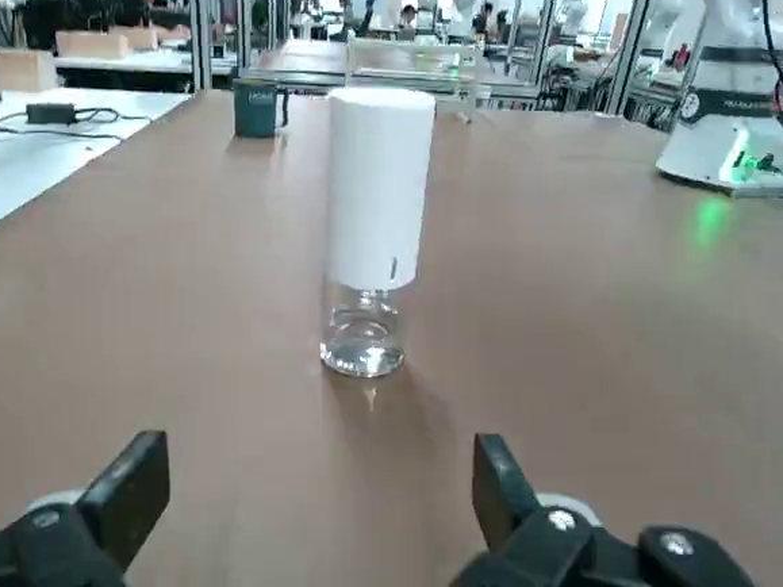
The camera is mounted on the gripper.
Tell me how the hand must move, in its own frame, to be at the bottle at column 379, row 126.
2.0cm to the right, 11.0cm up, 13.8cm forward
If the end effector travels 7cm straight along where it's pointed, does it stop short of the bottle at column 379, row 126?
yes
